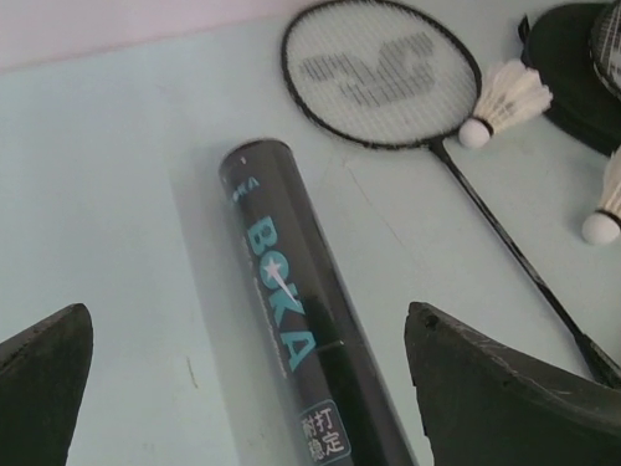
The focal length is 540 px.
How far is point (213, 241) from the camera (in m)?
0.463
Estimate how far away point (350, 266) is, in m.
0.448
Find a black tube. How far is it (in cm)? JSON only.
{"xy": [358, 452], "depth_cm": 31.4}
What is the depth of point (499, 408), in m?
0.092
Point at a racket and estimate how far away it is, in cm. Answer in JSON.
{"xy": [380, 68], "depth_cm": 56.2}
